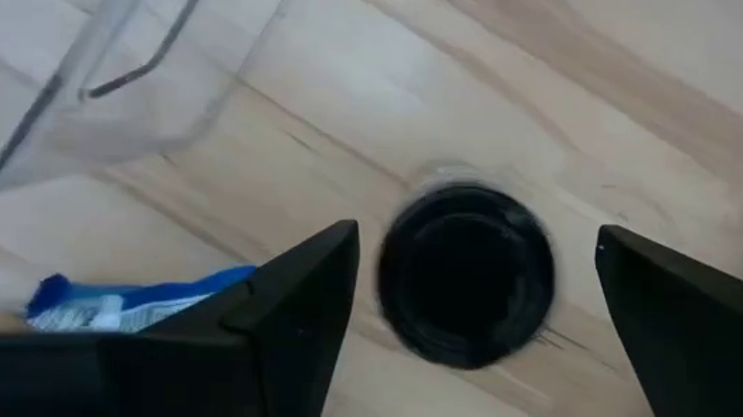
<question>Could you estimate how far the dark-lidded jar at (x=465, y=277) is from the fingertips of the gripper? Answer in a sentence.</question>
<answer>The dark-lidded jar at (x=465, y=277) sits 0.9 cm from the gripper's fingertips.</answer>
